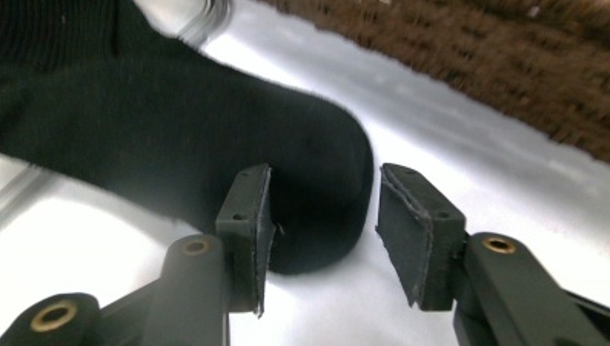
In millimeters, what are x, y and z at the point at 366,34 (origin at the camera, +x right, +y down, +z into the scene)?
(31, -69, 166)

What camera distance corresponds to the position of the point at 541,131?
0.144m

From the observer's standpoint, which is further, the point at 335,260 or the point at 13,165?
the point at 13,165

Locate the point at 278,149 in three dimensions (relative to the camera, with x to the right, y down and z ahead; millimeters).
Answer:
(-9, -8, 110)

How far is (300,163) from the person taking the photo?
0.107 meters

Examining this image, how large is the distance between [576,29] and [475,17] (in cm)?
3.2

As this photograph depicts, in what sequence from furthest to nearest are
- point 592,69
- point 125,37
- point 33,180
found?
point 125,37 → point 33,180 → point 592,69

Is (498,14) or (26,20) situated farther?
(26,20)

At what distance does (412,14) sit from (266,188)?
0.354 ft

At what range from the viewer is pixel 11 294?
13.5 centimetres

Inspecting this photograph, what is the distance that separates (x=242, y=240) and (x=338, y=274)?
6.6cm

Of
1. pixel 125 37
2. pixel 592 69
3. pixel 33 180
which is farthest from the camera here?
pixel 125 37

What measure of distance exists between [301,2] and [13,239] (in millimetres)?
181

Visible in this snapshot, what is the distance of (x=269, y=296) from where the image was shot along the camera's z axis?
12.6 centimetres

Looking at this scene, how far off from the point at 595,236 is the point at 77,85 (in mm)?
217

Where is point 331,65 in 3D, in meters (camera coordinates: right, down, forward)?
(0.014, -0.056, 0.175)

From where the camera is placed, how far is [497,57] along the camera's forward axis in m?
0.133

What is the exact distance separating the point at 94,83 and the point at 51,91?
0.022 metres

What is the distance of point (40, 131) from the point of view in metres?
0.136

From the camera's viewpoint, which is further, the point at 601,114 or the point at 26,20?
the point at 26,20

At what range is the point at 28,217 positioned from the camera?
150 millimetres

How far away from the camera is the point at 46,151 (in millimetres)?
134

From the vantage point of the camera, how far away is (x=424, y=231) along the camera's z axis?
72 millimetres
